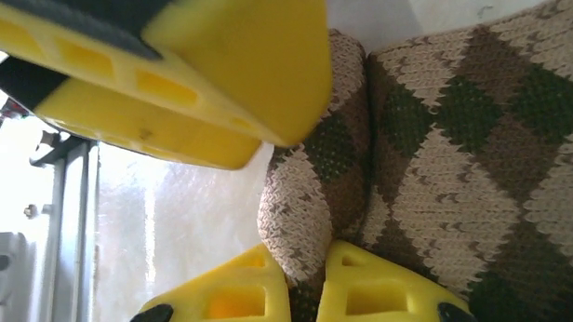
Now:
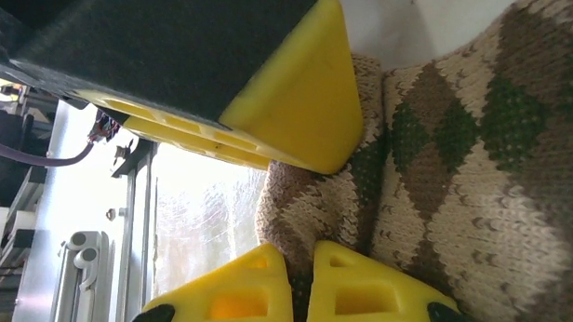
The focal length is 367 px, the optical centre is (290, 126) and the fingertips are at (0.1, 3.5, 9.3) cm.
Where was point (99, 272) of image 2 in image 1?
[14, 283]
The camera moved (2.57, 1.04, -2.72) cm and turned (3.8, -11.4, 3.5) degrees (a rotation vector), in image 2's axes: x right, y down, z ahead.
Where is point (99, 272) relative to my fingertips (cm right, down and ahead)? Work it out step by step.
Match in image 1: (14, 283)
Lens distortion: small
With the camera's turn undone = (14, 283) rotated by (-3.8, 11.4, -3.5) degrees = (118, 306)
Shift in y = 306 - 272 = 34 px
Pixels from centre = 306 - 126 = 180 px
Depth = (focal length · move down - pixels from centre · move ahead) / shift = (367 · 1.04 - 180 · (-2.72)) / 34 = (381.68 - (-489.6)) / 34 = 871.28 / 34 = 25.6 cm
Right of the camera ≈ -13.5 cm
Down from the camera ≈ 10.3 cm
Offset = (right, down, depth) - fingertips = (-13.5, 10.3, 25.6) - (0.1, 3.5, 9.3) = (-13.6, 6.8, 16.3) cm
If I closed now, would that point be between the fingertips? no
